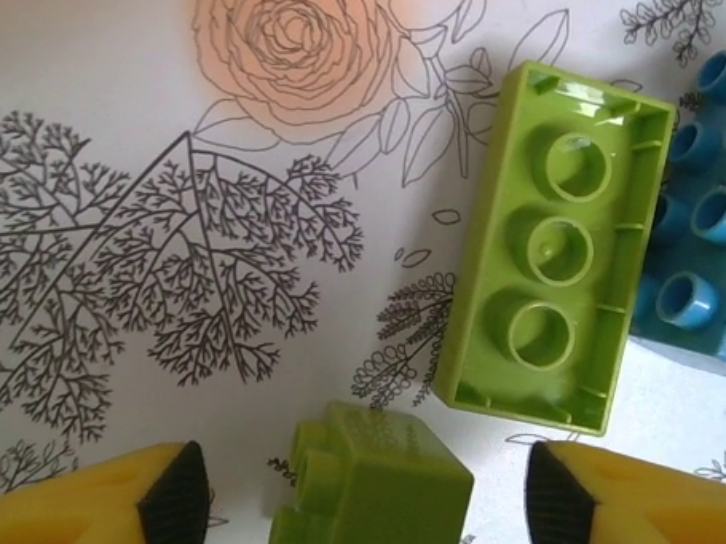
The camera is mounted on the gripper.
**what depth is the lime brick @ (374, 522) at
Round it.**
Approximately 0.09 m

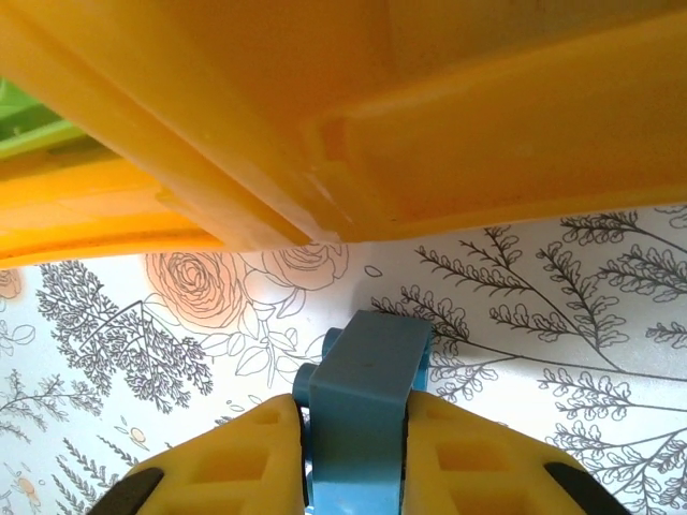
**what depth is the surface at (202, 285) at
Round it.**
Approximately 0.13 m

